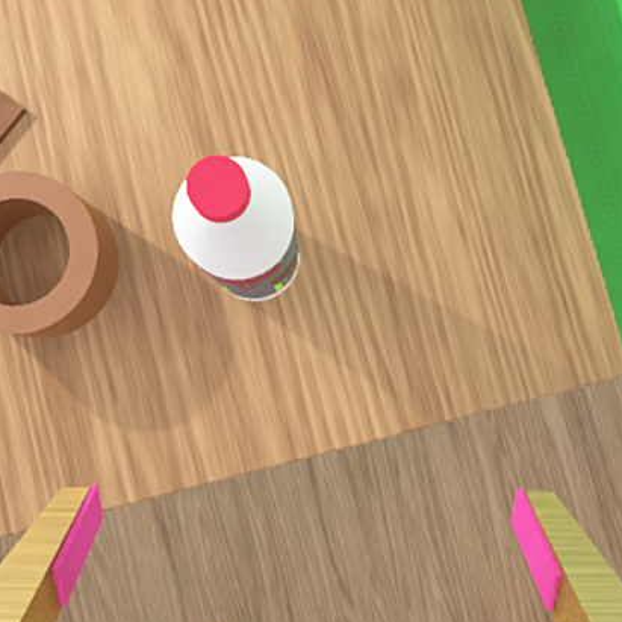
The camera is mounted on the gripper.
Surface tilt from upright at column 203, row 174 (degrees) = 90
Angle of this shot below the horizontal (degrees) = 84
